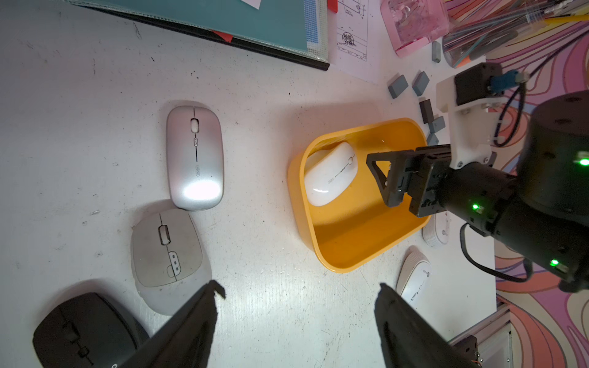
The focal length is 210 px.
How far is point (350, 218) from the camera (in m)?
0.346
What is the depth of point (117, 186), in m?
0.211
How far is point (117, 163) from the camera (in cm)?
21.2
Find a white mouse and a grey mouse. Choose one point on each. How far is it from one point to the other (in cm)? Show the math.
White mouse: at (170, 266), depth ≈ 19.9 cm
Grey mouse: at (193, 132), depth ≈ 22.5 cm
Offset in the image plane ≈ 12.8 cm
Depth offset = 22.5 − 19.9 = 2.6 cm
Distance = √(offset in the image plane² + depth offset²) = √(12.8² + 2.6²) = 13.1 cm
